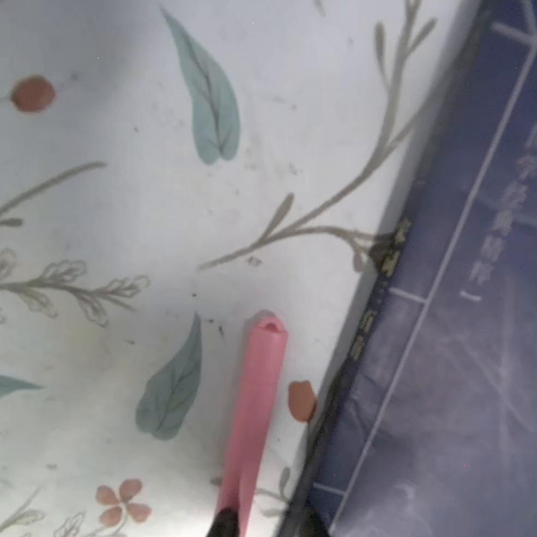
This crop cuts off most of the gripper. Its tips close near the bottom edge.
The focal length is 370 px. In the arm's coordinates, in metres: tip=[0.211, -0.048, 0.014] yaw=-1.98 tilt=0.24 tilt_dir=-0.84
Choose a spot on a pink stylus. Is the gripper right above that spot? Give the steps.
Pink stylus: at (267, 339)
Going straight down, the gripper lands at: (271, 506)
Gap right in the image ≈ -0.001 m
Gap up in the image ≈ 0.047 m
Image right, in the arm's axes = (cos(yaw), sin(yaw)) = (cos(-1.98), sin(-1.98)) = (-0.398, -0.917)
Image up, in the arm's axes = (-sin(yaw), cos(yaw)) = (0.917, -0.398)
Move = gap right × image right + gap up × image up = -0.001 × (-0.398, -0.917) + 0.047 × (0.917, -0.398) = (0.043, -0.018) m
Target = tip + move = (0.211, -0.048) + (0.043, -0.018) = (0.254, -0.066) m
Distance to move = √(0.043² + (-0.018)²) = 0.047 m
Lined up (within 0.02 m)? 0.047 ≥ 0.02, so no
